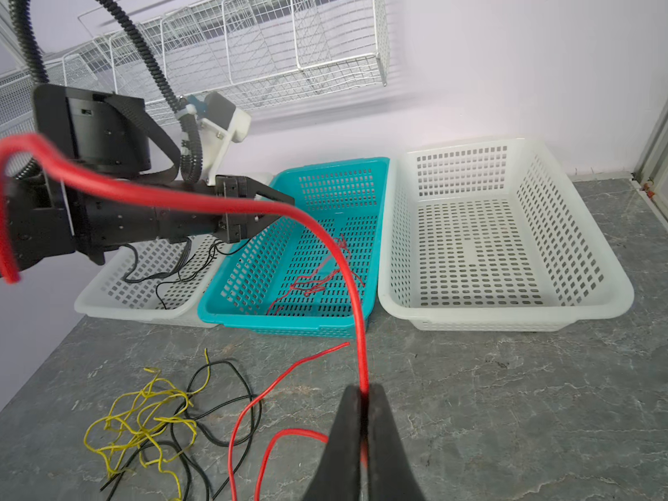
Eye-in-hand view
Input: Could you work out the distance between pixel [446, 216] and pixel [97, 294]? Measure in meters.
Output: around 0.659m
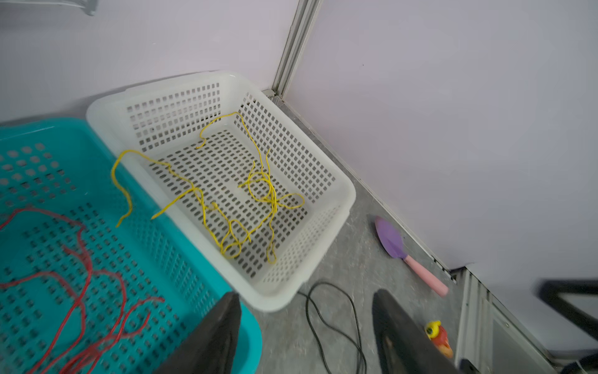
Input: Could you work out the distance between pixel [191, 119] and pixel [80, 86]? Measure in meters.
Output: around 0.146m
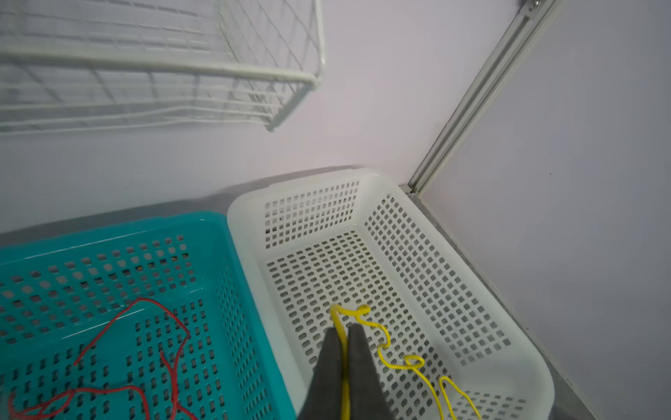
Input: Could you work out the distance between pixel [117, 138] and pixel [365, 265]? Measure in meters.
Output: around 0.346m
